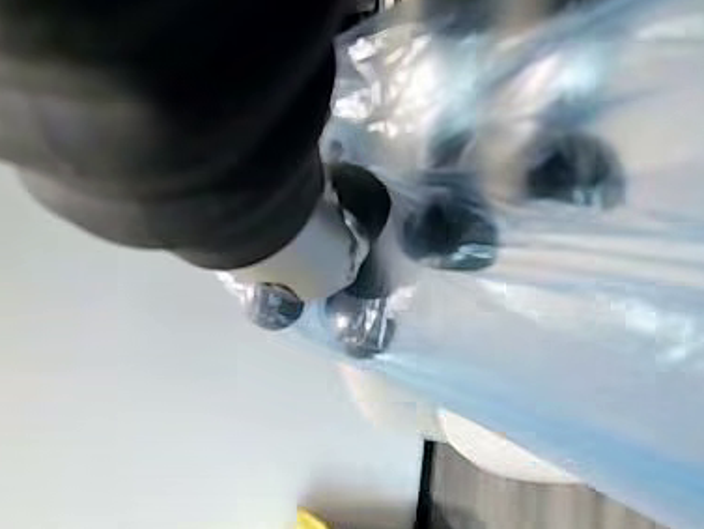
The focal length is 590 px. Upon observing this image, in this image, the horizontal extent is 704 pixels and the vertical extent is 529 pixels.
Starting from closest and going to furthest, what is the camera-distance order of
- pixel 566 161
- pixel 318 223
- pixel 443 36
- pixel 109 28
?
pixel 109 28
pixel 318 223
pixel 566 161
pixel 443 36

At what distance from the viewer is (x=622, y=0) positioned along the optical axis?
118mm

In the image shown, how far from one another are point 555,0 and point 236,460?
1.54 m

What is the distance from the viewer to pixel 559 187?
0.13 m

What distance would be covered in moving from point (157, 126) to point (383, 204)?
65mm

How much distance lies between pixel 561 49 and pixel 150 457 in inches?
60.28

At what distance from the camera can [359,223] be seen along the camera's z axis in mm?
106

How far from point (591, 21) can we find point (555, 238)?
0.136ft

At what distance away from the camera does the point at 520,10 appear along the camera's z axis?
0.377 feet

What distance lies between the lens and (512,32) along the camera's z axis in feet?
0.39

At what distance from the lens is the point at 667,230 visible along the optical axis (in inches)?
4.34

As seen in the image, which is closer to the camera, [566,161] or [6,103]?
[6,103]

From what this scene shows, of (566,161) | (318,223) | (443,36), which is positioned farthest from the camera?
(443,36)

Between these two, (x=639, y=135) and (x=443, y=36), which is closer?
(x=639, y=135)

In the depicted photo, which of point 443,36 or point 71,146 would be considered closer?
point 71,146

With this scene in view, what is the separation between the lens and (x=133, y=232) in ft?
0.21

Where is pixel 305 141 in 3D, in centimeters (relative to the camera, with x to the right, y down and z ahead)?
(-0.5, -1.3, 6.4)

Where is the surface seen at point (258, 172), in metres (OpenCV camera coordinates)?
(-0.010, -0.010, 0.061)

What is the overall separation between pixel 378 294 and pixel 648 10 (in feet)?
0.25

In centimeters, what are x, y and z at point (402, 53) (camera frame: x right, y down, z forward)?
(1.3, -5.6, 15.7)

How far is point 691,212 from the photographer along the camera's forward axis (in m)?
0.11

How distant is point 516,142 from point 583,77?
29 mm

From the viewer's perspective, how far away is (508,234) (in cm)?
12.4
